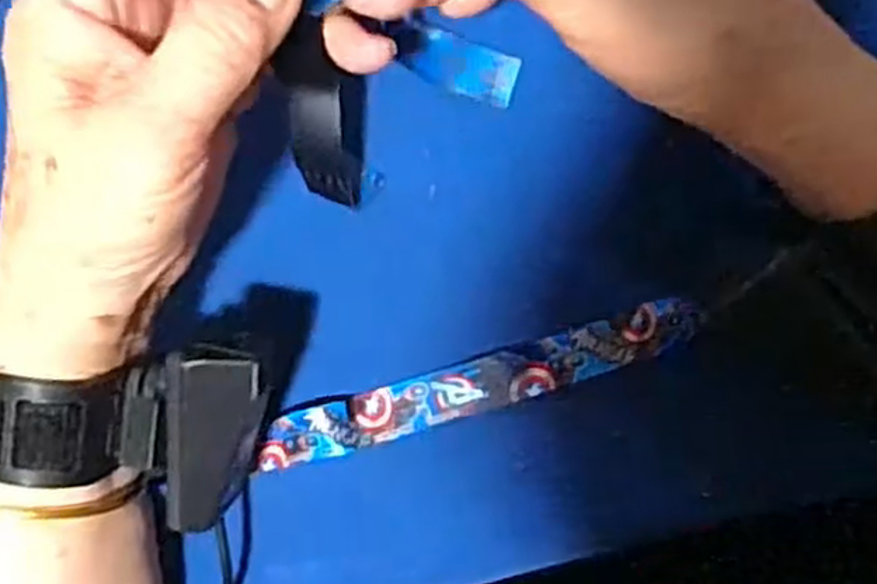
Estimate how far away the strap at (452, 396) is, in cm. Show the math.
Endpoints: (262, 450), (703, 317)
Real span ~ 17.7 cm
Apparent span = sqrt((703 - 262)**2 + (450 - 317)**2) = 461 px
Focal length ~ 940 px
Distance from the camera = focal length * real span / apparent span = 940 * 17.7 / 461 = 36.1 cm
